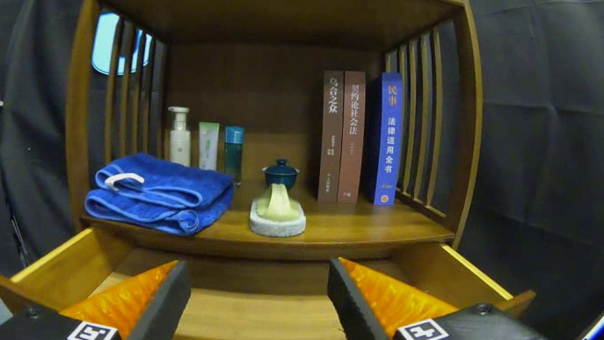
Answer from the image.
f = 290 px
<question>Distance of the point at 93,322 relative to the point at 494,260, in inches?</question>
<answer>40.0 inches.</answer>
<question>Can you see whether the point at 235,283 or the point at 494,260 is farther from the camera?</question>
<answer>The point at 494,260.</answer>
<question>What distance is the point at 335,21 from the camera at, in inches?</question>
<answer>17.2 inches.</answer>
